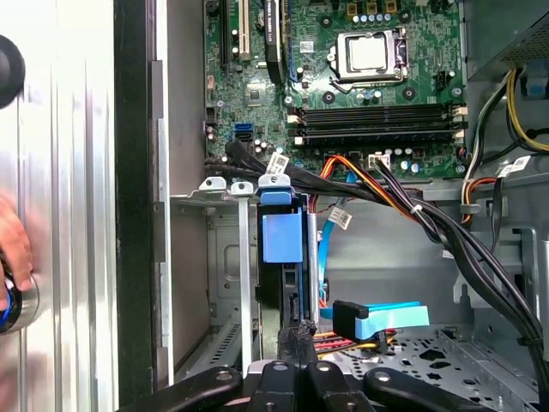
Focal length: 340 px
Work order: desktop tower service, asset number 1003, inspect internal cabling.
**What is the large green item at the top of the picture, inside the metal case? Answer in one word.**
Motherboard

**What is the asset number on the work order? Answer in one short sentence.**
The asset number is 1003.

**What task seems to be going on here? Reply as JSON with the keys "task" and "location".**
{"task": "working on computer hardware with a gripper", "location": "inside an open computer case"}

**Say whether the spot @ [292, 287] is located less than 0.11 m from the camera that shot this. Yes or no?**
No.

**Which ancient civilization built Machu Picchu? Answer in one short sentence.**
The Inca built Machu Picchu.

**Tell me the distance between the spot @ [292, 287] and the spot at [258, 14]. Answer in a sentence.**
The estimated distance from the spot at [258, 14] to the spot @ [292, 287] is 0.277 m.

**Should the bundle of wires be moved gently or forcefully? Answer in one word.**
Gently

